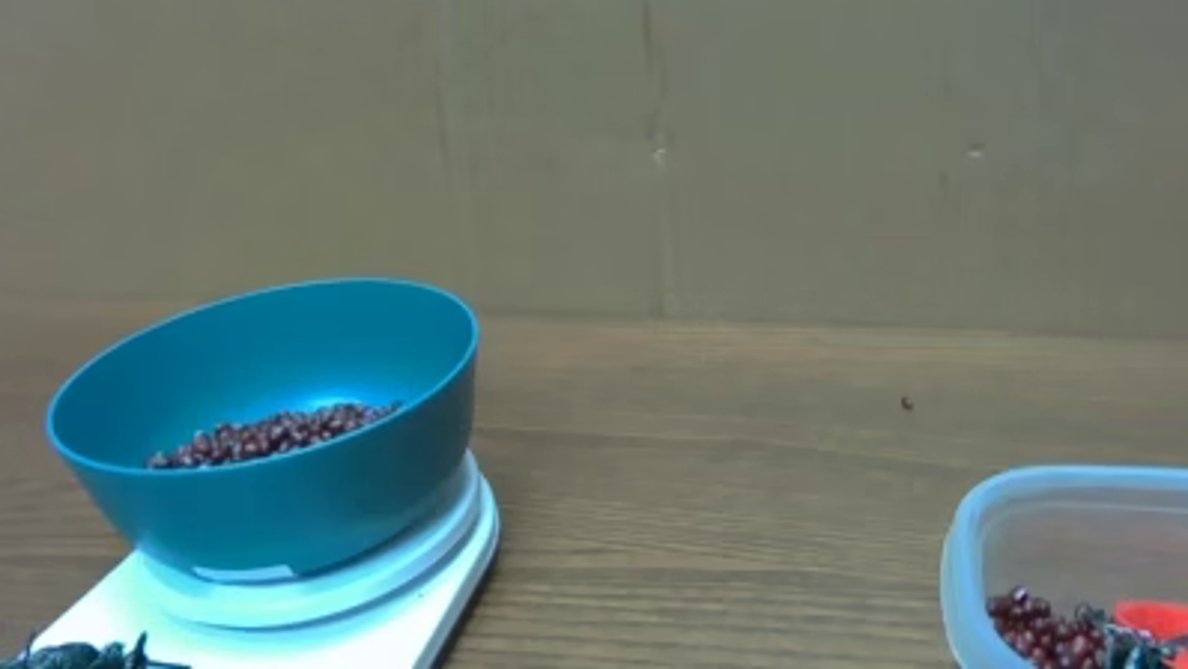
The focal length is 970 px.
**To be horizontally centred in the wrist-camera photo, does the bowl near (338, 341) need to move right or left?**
Right.

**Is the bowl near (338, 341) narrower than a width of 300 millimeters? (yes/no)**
Yes.

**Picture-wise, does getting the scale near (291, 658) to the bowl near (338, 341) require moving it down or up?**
Up.

